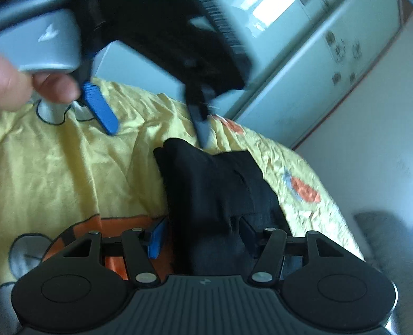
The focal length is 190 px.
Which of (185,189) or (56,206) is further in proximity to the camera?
(185,189)

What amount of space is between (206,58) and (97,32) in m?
0.06

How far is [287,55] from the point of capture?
0.80 metres

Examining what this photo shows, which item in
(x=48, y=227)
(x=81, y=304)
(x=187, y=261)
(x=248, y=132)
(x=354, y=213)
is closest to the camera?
(x=81, y=304)

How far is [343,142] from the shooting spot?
1.29m

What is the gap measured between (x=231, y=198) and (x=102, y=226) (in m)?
0.12

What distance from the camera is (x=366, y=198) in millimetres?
1103

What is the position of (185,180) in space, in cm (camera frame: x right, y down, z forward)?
(-1.8, 1.1, 17.1)

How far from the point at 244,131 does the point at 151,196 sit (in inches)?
12.45

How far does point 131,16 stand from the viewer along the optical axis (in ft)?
0.23

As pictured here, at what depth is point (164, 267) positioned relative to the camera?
5.01 inches

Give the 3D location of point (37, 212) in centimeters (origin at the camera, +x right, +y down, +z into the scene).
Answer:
(-10.7, 2.7, 8.9)

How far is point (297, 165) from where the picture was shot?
58.7 cm

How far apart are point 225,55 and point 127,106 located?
17.4cm

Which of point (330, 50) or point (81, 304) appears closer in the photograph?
point (81, 304)

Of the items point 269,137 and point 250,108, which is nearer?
point 250,108

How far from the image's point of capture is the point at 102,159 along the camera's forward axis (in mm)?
154

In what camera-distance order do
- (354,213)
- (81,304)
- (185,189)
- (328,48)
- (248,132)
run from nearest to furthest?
(81,304) < (185,189) < (248,132) < (328,48) < (354,213)

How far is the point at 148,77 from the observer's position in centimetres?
67.6

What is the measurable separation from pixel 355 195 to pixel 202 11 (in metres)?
1.60

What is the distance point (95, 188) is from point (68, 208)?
0.03 metres

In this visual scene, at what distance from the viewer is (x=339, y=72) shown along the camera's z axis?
101.3 centimetres

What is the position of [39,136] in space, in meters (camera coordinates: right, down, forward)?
(-0.134, -0.026, 0.116)
